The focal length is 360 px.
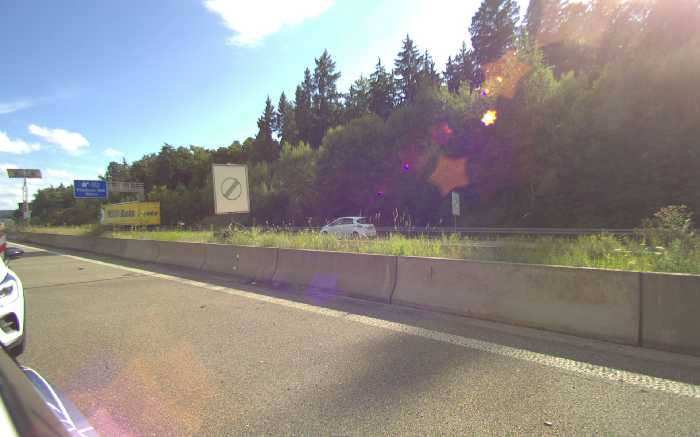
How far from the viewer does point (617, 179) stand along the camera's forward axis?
2333 cm

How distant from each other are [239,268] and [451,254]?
574cm

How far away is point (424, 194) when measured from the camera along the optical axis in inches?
1163

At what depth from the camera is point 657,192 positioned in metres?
19.8

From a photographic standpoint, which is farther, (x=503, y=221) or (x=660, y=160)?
(x=503, y=221)

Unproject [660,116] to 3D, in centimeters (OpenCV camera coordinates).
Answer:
(1691, -527, 1950)

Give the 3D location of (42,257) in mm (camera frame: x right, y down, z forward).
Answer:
(-14426, 1861, 17359)

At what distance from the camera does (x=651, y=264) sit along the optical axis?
179 inches

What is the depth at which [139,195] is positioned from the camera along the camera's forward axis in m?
68.6

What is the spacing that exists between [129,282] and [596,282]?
9890mm

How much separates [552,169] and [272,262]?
68.5 ft

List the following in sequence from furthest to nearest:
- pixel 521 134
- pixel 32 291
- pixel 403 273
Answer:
1. pixel 521 134
2. pixel 32 291
3. pixel 403 273

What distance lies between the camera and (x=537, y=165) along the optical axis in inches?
929

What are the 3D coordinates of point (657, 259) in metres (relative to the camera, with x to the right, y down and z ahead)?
(4.22, 0.55, 4.91)

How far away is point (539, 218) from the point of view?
25.1 meters

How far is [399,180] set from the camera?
30.8m

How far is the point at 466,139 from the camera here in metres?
26.2

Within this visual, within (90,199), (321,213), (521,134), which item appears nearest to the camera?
(521,134)

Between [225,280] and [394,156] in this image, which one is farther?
[394,156]

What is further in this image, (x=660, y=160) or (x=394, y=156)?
(x=394, y=156)

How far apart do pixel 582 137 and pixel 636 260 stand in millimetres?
21028

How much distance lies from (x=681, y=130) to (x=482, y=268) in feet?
68.5

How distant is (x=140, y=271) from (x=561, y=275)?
1139cm
